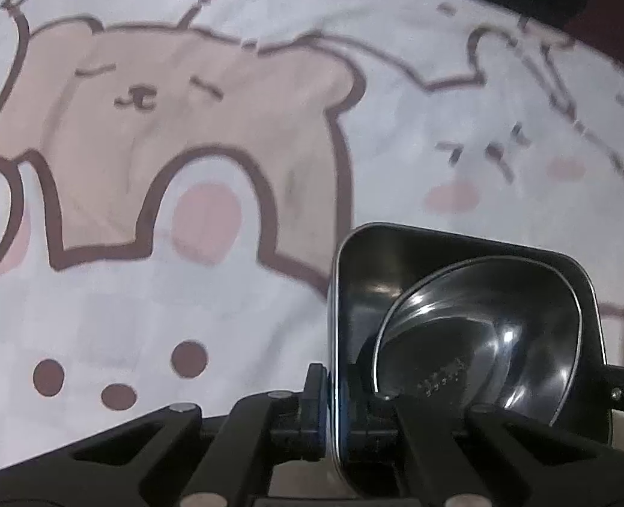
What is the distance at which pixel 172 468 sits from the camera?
77mm

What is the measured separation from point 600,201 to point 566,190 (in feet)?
0.144

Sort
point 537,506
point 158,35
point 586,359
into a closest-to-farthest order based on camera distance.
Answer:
point 537,506 → point 586,359 → point 158,35

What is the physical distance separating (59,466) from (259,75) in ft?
1.112

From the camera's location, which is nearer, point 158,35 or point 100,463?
point 100,463

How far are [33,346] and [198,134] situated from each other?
18.3 centimetres

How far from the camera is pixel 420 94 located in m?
0.372

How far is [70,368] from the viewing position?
0.220 meters

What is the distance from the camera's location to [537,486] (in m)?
0.059

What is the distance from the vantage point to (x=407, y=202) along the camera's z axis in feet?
1.018

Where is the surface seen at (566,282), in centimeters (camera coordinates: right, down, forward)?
(11.0, 1.2, 17.3)

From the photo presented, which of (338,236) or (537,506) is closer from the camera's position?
(537,506)

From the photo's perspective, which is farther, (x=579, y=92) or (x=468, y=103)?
(x=579, y=92)

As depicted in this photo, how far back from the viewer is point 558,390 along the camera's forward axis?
0.551 feet

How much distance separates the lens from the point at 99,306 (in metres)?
0.240

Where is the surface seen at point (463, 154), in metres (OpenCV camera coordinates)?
(0.122, -0.081, 0.344)

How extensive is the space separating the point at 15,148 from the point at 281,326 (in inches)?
9.60

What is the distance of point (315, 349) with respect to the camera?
248 millimetres

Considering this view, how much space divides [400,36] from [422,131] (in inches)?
5.36

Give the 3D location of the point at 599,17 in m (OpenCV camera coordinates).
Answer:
(1.251, -1.068, 1.486)

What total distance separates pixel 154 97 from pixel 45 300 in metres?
0.176

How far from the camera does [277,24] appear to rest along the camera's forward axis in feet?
1.280

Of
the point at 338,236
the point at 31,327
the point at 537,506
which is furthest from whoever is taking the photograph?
the point at 338,236
